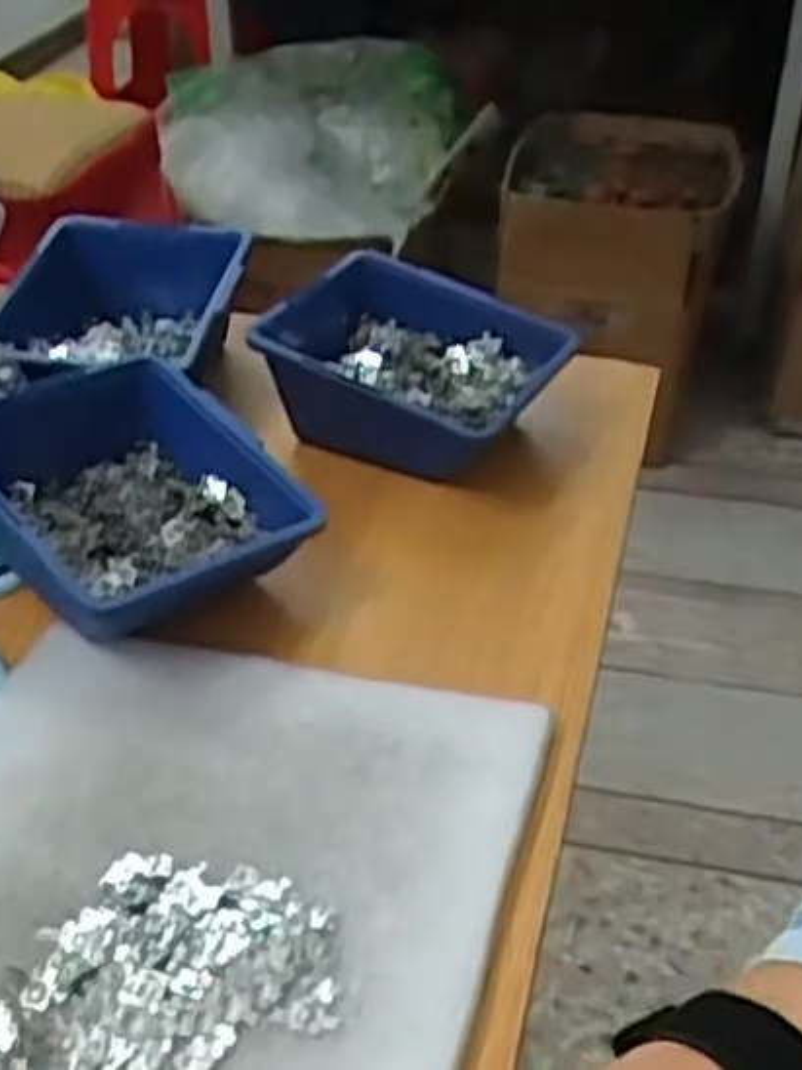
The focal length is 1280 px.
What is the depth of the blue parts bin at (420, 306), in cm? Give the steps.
Endpoints: (259, 318), (518, 415)
Actual size ≈ 14.4 cm
Size in the image = √((518 − 259)² + (415 − 318)²) = 277 px
Distance from the camera = focal length × actual size ÷ size in the image = 1280 × 14.4 ÷ 277 = 66.5 cm
